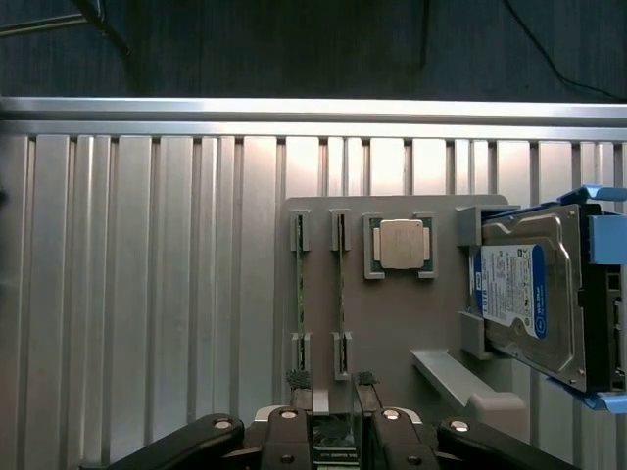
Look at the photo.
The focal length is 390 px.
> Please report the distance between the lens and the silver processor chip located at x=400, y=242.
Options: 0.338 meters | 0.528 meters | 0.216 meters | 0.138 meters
0.338 meters
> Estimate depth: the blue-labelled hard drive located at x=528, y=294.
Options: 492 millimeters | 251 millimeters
251 millimeters
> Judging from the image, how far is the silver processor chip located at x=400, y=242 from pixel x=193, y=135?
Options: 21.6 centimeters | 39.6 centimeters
21.6 centimeters
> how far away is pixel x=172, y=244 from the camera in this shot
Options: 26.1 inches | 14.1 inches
14.1 inches
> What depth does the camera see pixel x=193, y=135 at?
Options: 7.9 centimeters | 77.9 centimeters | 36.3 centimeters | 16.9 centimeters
36.3 centimeters
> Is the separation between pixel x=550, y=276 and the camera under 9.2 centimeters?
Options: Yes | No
No
